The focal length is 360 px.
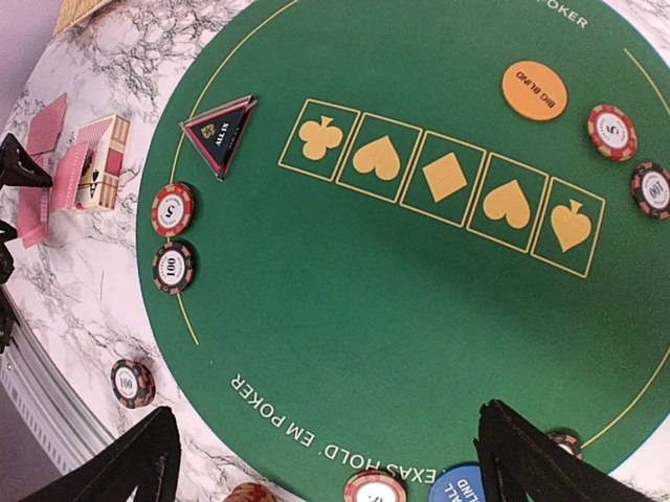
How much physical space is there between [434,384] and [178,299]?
0.194 meters

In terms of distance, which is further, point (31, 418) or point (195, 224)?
point (31, 418)

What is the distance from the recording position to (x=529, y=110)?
0.684 ft

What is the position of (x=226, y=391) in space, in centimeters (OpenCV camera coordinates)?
(-7.2, 10.4, 24.1)

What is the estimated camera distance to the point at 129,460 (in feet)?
0.213

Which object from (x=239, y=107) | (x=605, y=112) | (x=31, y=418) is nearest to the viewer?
(x=605, y=112)

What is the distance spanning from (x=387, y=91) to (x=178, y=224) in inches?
7.18

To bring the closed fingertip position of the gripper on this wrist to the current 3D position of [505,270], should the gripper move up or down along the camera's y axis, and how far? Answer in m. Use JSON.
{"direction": "up", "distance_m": 0.038}

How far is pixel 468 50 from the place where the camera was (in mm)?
226

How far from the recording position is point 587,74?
20.0cm

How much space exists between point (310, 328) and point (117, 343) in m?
0.182

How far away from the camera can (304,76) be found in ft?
0.842

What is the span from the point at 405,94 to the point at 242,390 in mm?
239

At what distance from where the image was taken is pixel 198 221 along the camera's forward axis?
26.4 centimetres

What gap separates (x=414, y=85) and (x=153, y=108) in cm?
23.6

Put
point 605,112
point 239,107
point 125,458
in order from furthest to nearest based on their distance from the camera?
point 239,107, point 605,112, point 125,458

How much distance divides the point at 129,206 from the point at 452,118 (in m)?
0.275

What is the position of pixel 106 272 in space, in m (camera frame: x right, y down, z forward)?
(-0.201, 0.022, 0.288)

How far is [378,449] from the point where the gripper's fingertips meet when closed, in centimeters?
14.4

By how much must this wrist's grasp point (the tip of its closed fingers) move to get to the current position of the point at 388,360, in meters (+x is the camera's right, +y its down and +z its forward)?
(0.038, 0.018, 0.123)

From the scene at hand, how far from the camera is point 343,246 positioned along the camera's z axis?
9.16 inches

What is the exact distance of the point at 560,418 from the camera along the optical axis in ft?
0.594

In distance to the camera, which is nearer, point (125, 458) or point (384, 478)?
point (125, 458)

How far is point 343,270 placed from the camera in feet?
0.757

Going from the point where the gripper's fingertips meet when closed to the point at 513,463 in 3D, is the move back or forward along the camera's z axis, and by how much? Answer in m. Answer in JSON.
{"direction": "back", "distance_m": 0.021}

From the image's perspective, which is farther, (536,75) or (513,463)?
(536,75)

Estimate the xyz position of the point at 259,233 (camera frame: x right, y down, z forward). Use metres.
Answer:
(-0.047, -0.010, 0.249)
